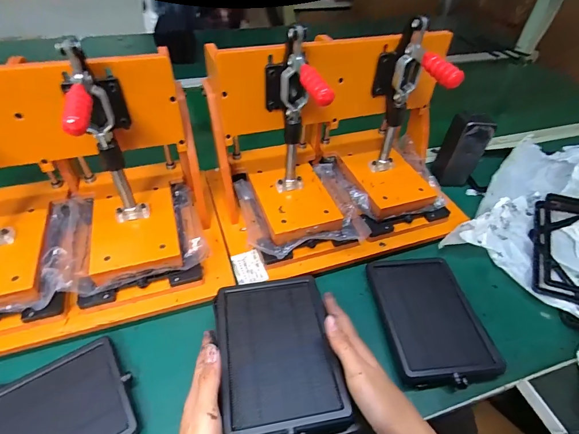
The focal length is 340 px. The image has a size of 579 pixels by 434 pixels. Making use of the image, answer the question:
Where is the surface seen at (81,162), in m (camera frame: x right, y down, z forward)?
(-0.296, -0.077, 0.490)

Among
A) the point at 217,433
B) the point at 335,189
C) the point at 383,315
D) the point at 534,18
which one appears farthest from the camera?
the point at 534,18

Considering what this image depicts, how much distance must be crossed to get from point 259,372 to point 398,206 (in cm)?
30.3

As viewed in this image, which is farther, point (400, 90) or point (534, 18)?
point (534, 18)

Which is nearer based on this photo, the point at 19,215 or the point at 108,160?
the point at 108,160

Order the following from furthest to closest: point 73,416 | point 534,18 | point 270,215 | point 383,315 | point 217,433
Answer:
1. point 534,18
2. point 270,215
3. point 383,315
4. point 73,416
5. point 217,433

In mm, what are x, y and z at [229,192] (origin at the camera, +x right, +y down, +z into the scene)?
(-87, -35, 496)

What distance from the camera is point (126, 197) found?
437mm

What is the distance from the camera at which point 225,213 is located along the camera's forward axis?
0.539 m

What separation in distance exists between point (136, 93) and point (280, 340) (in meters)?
0.318

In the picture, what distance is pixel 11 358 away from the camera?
392mm

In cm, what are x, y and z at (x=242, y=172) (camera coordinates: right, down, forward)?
(-7.5, -7.1, 55.2)

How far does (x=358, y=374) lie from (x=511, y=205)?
409mm

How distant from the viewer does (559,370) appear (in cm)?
39.5

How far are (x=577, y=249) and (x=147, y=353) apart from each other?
61.0 cm

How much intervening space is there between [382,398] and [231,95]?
0.370 meters

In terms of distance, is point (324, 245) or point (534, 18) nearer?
point (324, 245)

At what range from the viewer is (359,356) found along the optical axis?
1.054 ft

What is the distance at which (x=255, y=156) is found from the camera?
1.896 ft

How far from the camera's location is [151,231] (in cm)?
45.5

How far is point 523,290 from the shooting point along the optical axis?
47.4 cm

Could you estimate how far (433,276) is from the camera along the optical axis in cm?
47.3

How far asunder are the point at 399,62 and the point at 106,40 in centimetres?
104.9
